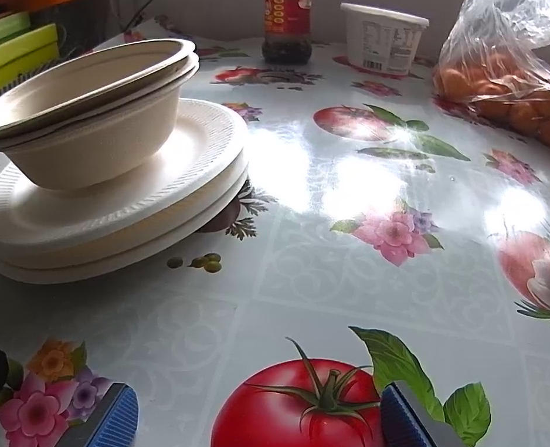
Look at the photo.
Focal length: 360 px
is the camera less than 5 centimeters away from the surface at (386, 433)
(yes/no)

no

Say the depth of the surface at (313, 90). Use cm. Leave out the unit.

35

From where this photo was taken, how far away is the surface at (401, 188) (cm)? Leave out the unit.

21

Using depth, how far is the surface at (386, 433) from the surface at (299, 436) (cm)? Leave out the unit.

3

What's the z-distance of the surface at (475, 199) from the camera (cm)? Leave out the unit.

21

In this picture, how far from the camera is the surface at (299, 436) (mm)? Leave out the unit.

102

